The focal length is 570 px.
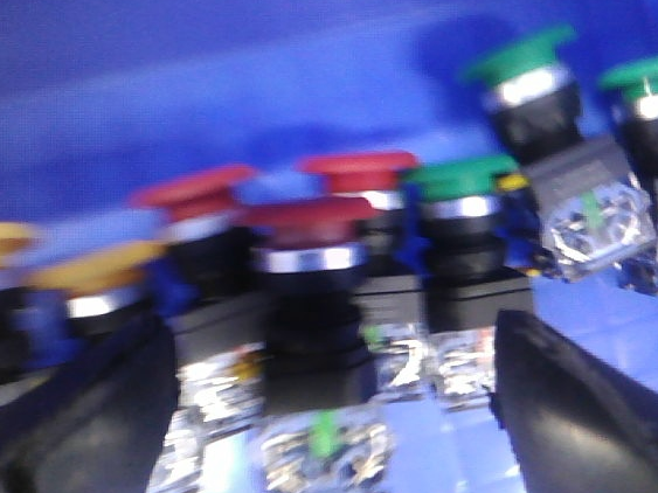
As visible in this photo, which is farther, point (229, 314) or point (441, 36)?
point (441, 36)

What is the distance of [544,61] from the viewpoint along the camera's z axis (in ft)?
0.579

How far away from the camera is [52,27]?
0.184 metres

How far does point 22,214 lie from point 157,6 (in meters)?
0.081

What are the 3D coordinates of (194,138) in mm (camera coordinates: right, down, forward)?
(-46, -37, 194)

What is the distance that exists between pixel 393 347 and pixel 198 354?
5.9 cm

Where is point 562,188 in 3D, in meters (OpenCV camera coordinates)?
(0.074, -0.018, 0.183)

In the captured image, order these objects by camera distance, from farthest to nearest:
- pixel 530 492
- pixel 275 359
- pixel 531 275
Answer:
pixel 531 275, pixel 275 359, pixel 530 492

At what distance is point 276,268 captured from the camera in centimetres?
15.1

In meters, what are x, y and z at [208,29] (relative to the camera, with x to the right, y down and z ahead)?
(-0.041, -0.073, 0.191)

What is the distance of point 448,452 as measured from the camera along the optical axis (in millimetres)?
211

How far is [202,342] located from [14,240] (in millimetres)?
58

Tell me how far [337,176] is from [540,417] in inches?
3.90

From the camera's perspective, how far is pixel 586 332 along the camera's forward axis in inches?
8.47

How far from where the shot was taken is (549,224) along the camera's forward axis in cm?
18.5

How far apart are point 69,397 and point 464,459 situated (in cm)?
16.6

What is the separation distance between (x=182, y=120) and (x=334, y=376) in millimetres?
102

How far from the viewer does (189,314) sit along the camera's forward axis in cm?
17.1

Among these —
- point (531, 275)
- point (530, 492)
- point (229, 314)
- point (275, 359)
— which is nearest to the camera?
point (530, 492)

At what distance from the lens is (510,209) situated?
0.192 m

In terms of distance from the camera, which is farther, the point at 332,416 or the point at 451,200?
the point at 451,200

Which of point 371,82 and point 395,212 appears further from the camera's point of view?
point 371,82

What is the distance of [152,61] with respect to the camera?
189 millimetres
